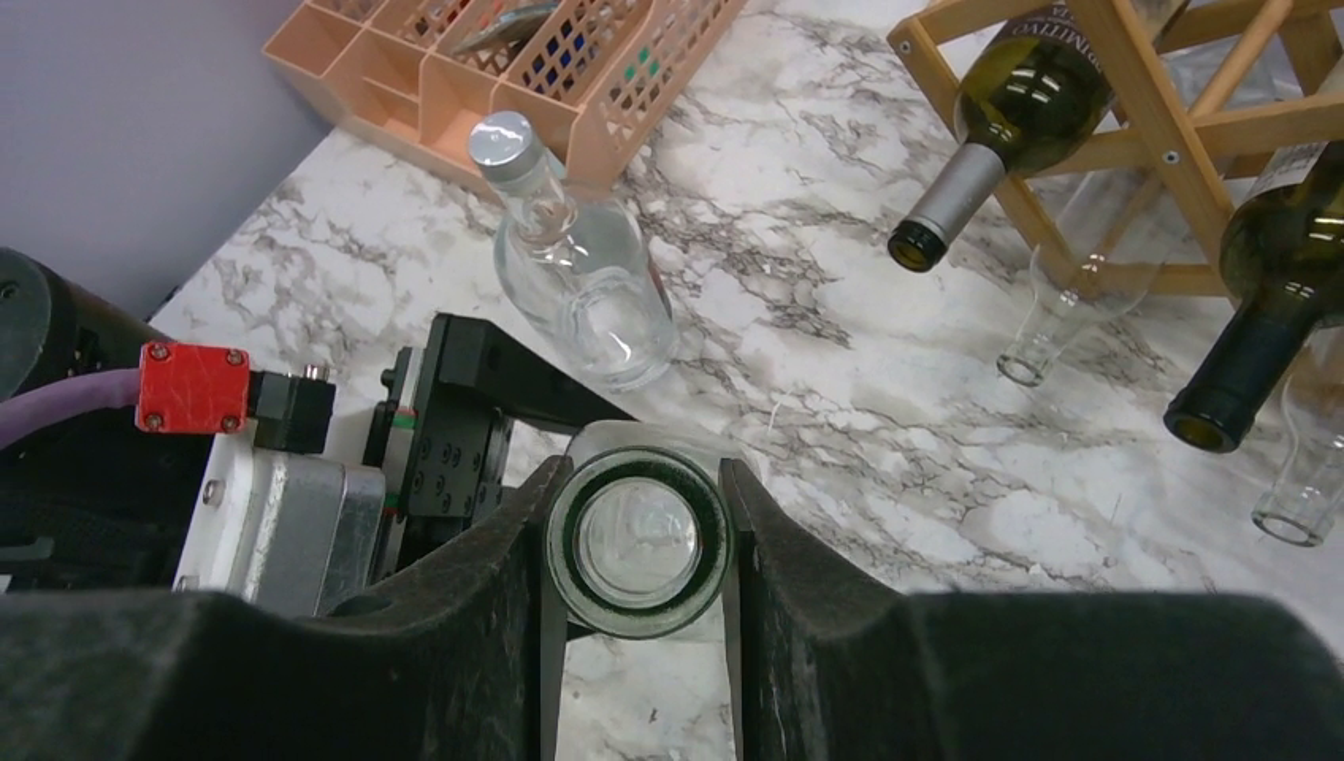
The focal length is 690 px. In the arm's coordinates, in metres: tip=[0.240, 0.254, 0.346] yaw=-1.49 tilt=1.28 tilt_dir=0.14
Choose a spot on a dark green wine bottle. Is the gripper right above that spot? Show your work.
Dark green wine bottle: pixel (1281, 265)
Spot straight below the gripper: (767, 611)
Offset right in the image ≈ 0.251 m
Offset up in the image ≈ 0.127 m
Image right, in the arm's axes = (cos(yaw), sin(yaw)) = (cos(-1.49), sin(-1.49)) = (0.081, -0.997)
Image up, in the arm's axes = (-sin(yaw), cos(yaw)) = (0.997, 0.081)
Move = offset right × image right + offset up × image up = 0.251 × (0.081, -0.997) + 0.127 × (0.997, 0.081) = (0.147, -0.240) m
Target = tip + move = (0.240, 0.254) + (0.147, -0.240) = (0.387, 0.014) m
Distance to move = √(0.147² + (-0.240)²) = 0.281 m
Lined up (within 0.02 m)? 0.281 ≥ 0.02, so no
